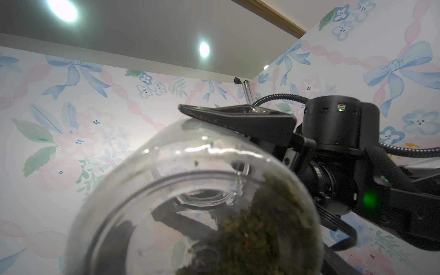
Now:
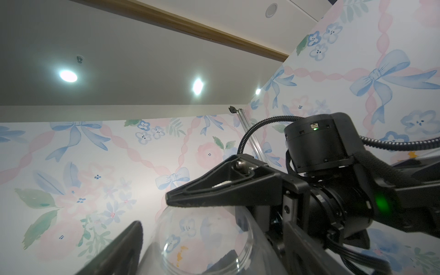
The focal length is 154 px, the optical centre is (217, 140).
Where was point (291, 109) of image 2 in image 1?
[299, 89]
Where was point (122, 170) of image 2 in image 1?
[121, 120]
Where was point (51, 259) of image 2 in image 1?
[51, 190]
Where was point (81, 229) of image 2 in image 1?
[79, 168]
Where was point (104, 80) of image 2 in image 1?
[103, 22]
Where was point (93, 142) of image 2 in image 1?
[92, 85]
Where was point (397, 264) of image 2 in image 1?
[358, 241]
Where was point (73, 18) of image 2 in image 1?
out of view
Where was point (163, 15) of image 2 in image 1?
out of view
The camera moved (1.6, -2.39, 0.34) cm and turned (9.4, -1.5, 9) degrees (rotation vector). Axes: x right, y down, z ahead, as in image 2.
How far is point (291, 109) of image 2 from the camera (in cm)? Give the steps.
In image 1: (299, 89)
Lens distortion: small
Without the rotation = (299, 89) rotated by (-9.4, 1.5, -9) degrees = (294, 103)
Disparity in y = 103 - 109 = -6 px, too small to triangulate
Estimated depth ≈ 74.2 cm
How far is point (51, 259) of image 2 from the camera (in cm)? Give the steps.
In image 1: (51, 190)
Lens distortion: small, but non-square pixels can throw off triangulation
Estimated depth ≈ 38.4 cm
